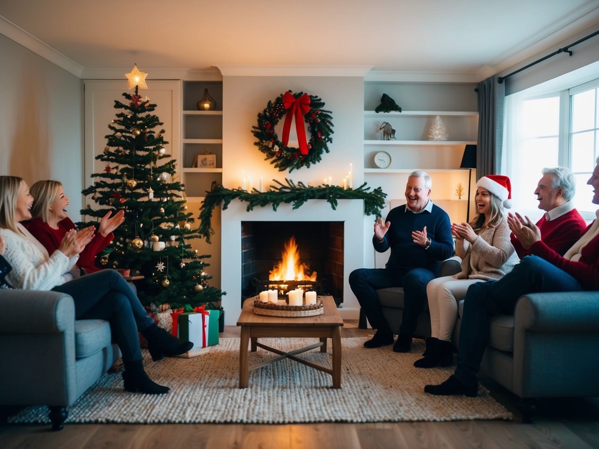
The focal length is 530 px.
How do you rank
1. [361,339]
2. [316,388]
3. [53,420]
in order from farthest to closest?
[361,339], [316,388], [53,420]

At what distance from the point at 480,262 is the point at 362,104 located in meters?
2.32

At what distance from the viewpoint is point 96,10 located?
3.55 meters

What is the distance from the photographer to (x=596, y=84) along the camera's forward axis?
13.9ft

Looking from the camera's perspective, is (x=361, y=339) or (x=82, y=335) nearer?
(x=82, y=335)

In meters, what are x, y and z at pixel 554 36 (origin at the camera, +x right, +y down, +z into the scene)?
(1.94, -1.43, 4.05)

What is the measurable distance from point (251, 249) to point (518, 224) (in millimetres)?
3092

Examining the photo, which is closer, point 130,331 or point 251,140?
point 130,331

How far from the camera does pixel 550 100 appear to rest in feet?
15.8

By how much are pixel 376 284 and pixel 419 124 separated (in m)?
2.34

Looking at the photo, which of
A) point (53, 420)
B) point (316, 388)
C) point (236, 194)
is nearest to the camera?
point (53, 420)

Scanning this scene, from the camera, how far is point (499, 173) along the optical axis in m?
4.90

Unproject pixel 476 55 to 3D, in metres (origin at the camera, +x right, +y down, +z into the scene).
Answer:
(1.57, -1.49, 4.70)

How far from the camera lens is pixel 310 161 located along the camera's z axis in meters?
5.02

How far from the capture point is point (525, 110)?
197 inches

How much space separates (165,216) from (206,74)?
1.87 m

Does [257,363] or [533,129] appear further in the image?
[533,129]

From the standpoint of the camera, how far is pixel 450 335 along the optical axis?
10.5 ft

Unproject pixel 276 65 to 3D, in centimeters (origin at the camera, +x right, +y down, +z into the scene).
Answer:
(-22, -151, 500)

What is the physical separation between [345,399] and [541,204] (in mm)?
1551

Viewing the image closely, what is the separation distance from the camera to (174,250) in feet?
12.9

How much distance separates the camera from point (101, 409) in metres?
2.55

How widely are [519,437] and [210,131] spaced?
13.6ft
